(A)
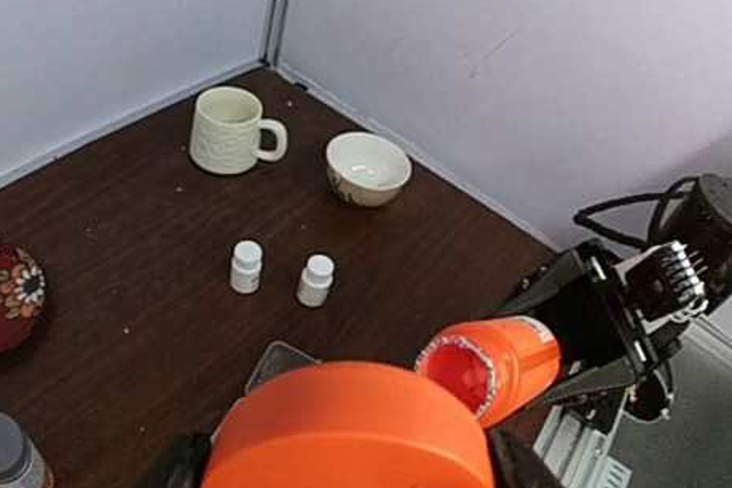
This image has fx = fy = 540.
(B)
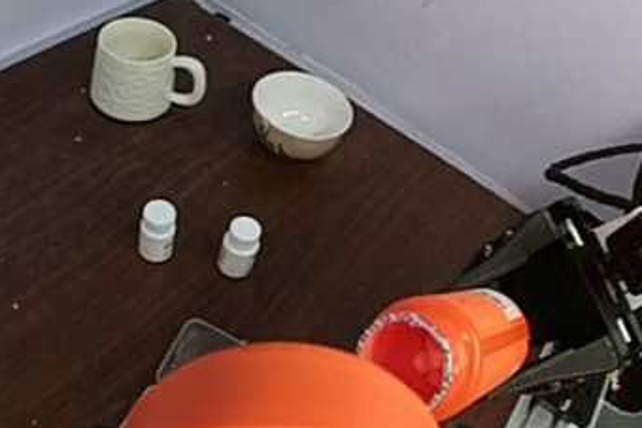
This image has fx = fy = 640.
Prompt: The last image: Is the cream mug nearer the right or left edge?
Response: left

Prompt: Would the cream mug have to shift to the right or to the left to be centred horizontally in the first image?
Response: right

